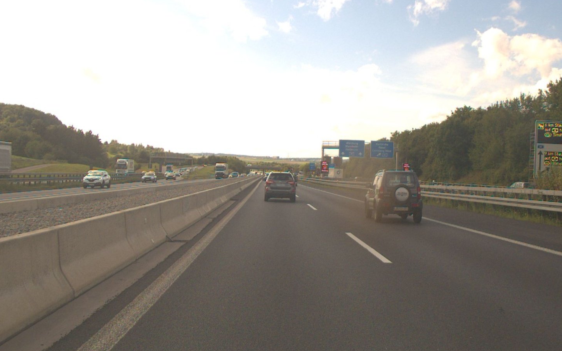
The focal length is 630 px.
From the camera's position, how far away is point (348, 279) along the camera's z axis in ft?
30.7

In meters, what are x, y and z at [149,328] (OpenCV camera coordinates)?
(-1.33, 1.48, 6.38)

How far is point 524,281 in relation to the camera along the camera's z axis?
924 centimetres

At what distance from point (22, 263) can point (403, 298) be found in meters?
4.48

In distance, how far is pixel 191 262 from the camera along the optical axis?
36.2 feet

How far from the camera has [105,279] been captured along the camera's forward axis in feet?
29.8

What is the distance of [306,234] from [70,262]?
923 cm

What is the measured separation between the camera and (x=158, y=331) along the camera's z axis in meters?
6.21

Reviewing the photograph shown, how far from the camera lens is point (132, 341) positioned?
231 inches

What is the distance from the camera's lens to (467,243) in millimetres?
14784

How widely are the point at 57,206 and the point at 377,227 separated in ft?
30.6

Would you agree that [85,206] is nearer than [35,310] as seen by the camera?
No

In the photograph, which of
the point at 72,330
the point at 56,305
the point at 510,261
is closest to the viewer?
the point at 72,330

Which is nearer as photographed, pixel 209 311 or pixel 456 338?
pixel 456 338

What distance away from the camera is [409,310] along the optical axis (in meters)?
7.25

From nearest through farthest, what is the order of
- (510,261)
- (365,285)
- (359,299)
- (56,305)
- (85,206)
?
1. (56,305)
2. (359,299)
3. (365,285)
4. (510,261)
5. (85,206)

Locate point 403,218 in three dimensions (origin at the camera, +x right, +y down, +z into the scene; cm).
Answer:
(394, 132, 2007)

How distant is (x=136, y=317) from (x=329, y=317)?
6.91 feet

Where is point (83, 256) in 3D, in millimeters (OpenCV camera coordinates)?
(-2695, 1050, 8611)

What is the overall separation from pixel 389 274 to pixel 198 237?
22.6ft

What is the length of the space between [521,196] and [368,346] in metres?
23.3

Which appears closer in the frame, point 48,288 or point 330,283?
point 48,288

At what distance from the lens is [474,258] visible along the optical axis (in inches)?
473
